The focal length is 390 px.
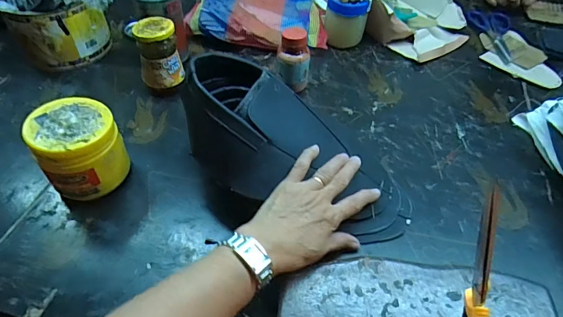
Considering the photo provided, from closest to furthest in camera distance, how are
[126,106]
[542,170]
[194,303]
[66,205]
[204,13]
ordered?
[194,303]
[66,205]
[542,170]
[126,106]
[204,13]

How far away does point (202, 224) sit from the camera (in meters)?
0.47

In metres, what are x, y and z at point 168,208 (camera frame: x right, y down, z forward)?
(-0.139, 0.062, 0.479)

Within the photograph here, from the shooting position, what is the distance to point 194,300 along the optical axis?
30.4 centimetres

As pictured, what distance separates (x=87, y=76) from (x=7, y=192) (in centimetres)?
24.2

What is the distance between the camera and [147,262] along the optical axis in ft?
1.42

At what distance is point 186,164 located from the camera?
0.52 metres

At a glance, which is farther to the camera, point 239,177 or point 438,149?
point 438,149

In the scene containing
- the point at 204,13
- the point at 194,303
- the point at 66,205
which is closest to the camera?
the point at 194,303

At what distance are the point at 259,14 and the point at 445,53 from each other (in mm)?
356

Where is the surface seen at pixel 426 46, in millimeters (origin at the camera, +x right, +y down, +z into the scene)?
(270, -208, 726)

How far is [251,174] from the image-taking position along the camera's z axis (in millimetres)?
427

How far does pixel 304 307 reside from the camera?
1.251 ft

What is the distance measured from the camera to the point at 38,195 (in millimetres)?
486

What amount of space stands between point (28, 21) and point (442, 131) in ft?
2.13

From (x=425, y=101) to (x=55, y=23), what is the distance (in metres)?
0.59

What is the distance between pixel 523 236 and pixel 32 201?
1.981ft

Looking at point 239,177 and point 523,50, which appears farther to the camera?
point 523,50

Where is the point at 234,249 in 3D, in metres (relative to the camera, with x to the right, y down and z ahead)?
(-0.041, 0.080, 0.343)

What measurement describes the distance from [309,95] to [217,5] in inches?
9.60

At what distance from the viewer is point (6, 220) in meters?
0.46

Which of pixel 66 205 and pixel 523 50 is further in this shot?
pixel 523 50

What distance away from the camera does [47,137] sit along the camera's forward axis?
16.58 inches
